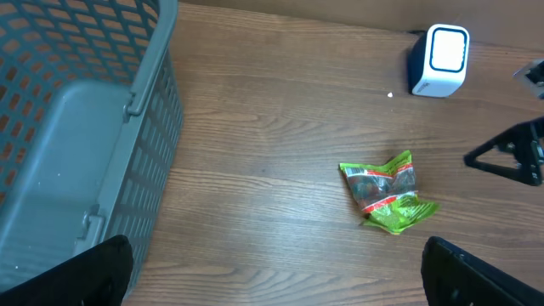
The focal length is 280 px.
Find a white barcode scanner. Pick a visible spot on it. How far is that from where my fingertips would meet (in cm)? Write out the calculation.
Where the fingertips would meet: at (271, 251), depth ≈ 9.5 cm
White barcode scanner: at (439, 54), depth ≈ 54.5 cm
Ahead = object depth - fingertip depth = 54.5 - 9.5 = 45.0 cm
Right of the fingertips ≈ 32.9 cm
Down from the fingertips ≈ -23.1 cm
Total distance = √(ahead² + right² + down²) = √(45.0² + 32.9² + (-23.1)²) = 60.3 cm
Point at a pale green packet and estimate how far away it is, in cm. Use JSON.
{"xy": [382, 184], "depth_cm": 51.9}
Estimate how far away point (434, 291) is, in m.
0.08
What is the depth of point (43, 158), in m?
0.49
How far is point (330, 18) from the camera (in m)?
0.63
